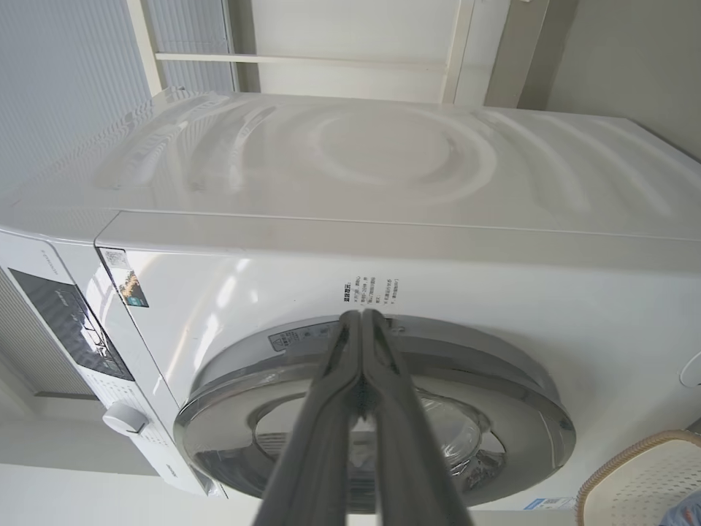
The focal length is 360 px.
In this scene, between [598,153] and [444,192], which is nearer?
[444,192]

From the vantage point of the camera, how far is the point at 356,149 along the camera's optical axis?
0.351 m

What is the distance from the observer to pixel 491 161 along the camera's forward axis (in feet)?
1.122

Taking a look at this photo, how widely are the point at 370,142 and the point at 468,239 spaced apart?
0.156 metres

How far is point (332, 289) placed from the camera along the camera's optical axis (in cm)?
26.9

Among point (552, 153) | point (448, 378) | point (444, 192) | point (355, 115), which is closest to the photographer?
point (448, 378)

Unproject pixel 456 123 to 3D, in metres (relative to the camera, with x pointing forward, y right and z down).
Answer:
(0.400, 0.116, -0.155)

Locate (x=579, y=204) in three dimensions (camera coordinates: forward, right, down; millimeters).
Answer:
(294, 187, -47)

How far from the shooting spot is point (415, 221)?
27.5 cm

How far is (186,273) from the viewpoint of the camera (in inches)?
10.20

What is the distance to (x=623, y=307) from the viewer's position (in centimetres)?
27.5

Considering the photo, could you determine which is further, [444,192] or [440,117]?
[440,117]

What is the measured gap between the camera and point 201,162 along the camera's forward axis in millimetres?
328

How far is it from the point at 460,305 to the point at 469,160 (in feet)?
0.484

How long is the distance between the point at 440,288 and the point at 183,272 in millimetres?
186

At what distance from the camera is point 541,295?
0.268 metres

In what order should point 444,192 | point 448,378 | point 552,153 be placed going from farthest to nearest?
1. point 552,153
2. point 444,192
3. point 448,378

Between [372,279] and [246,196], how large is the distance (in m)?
0.122

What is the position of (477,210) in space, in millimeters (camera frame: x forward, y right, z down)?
(286, 100, -42)

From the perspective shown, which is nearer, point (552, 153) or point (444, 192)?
point (444, 192)

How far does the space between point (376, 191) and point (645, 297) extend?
0.720 ft

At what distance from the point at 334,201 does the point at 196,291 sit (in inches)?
4.87

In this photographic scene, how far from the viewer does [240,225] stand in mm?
266
